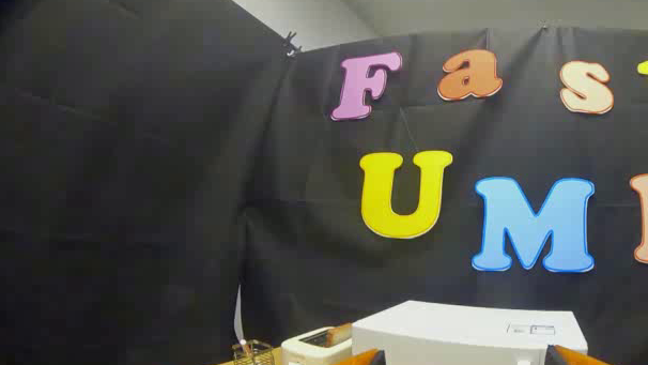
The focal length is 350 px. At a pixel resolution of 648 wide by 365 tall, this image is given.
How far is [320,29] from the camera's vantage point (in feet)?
8.168

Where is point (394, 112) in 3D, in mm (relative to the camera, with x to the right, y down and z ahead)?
(236, -284, 1215)

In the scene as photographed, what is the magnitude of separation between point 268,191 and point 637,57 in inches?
57.69

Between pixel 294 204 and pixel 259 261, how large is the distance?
0.276 m

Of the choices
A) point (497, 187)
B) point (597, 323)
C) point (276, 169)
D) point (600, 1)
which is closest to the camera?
point (597, 323)

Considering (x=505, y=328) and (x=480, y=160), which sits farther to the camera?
(x=480, y=160)

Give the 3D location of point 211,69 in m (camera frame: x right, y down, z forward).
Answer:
(-0.499, -0.507, 1.311)

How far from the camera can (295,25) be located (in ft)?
7.509

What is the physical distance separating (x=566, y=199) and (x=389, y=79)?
82.2 cm

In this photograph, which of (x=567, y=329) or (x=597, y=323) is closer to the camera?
(x=567, y=329)

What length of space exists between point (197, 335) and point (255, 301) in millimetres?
284

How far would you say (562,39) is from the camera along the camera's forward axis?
95.7 cm

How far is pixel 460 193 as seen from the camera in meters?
0.977

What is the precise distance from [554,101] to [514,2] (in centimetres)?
194.9

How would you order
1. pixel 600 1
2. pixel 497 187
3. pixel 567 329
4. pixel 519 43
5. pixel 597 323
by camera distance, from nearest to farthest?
pixel 567 329 < pixel 597 323 < pixel 497 187 < pixel 519 43 < pixel 600 1

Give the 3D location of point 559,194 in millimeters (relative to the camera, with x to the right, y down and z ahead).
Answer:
(639, 29, 804)

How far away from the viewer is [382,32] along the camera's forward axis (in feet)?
9.896

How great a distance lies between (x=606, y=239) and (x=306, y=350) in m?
0.816

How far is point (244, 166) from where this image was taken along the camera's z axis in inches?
54.16

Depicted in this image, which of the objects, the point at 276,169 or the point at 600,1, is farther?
the point at 600,1

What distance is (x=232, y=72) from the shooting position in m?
1.393

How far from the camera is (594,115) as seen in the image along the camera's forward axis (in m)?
0.811

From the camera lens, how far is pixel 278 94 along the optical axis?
61.13 inches
